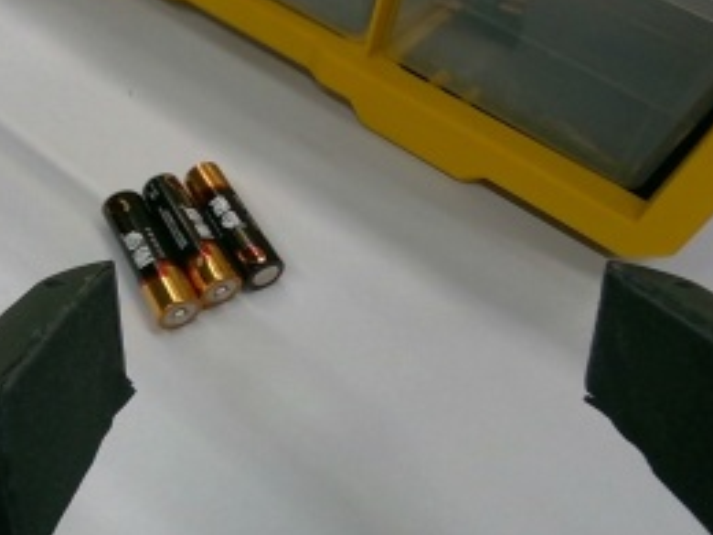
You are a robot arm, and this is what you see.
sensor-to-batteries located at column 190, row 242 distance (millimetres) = 186
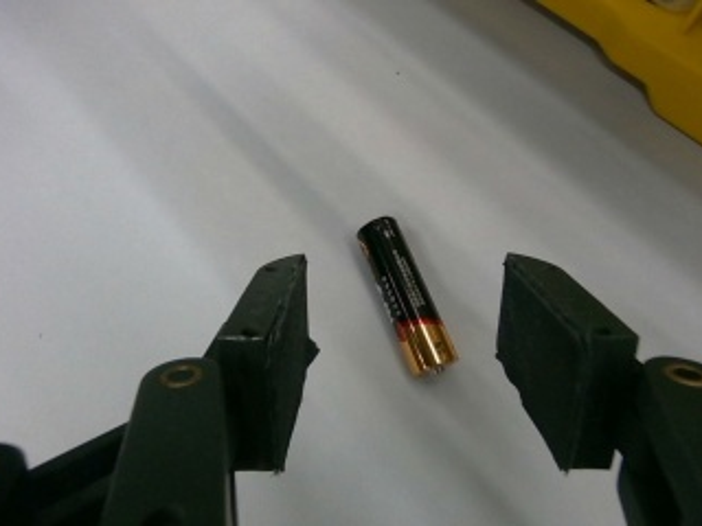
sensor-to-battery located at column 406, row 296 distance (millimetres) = 143
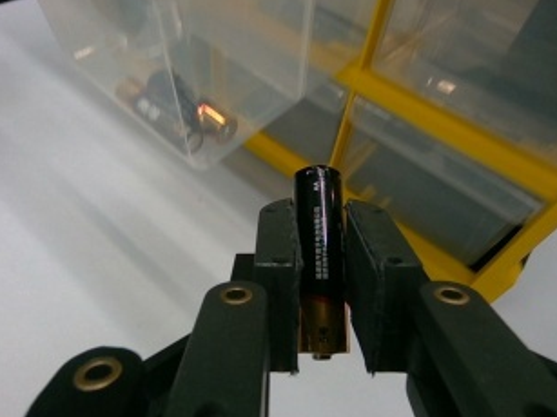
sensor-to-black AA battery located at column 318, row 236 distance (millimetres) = 103
